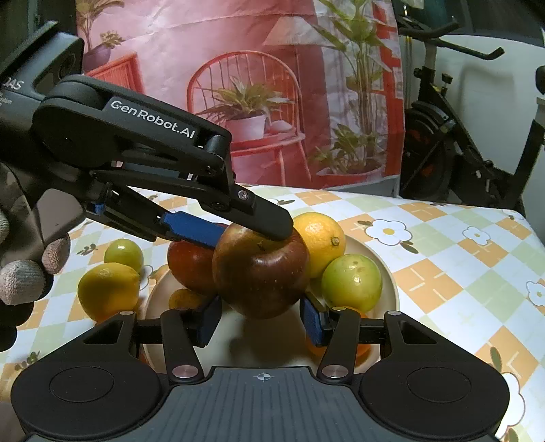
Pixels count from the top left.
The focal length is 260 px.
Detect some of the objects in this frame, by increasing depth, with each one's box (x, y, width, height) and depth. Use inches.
- green lime: [321, 254, 62, 59]; 6.1 in
- round plate: [143, 236, 256, 138]; 7.0 in
- yellow lemon: [294, 212, 52, 66]; 7.1 in
- yellow lemon: [168, 288, 40, 21]; 7.4 in
- yellow lemon: [77, 262, 63, 60]; 7.5 in
- green lime: [104, 239, 39, 35]; 9.5 in
- printed fabric backdrop: [76, 0, 328, 188]; 32.0 in
- black exercise bike: [396, 16, 149, 198]; 34.4 in

